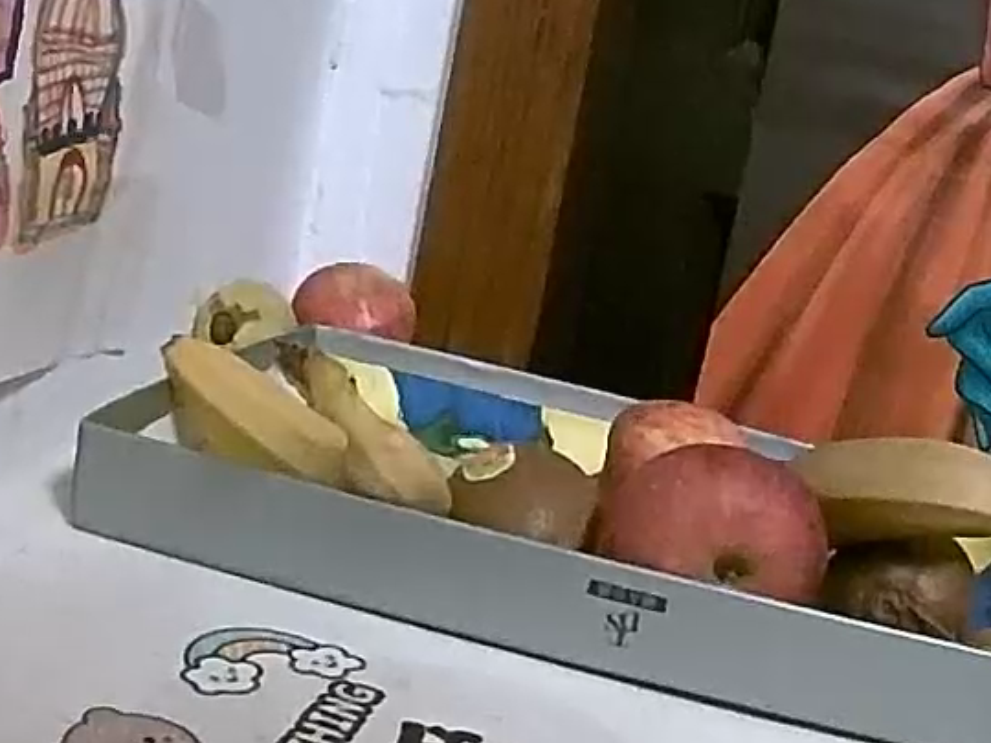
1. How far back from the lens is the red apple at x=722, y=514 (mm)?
395 mm, roughly.
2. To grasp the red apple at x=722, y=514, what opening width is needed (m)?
Best guess: 0.043 m.
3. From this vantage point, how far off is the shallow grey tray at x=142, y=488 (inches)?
Roughly 17.1 in from the viewpoint.
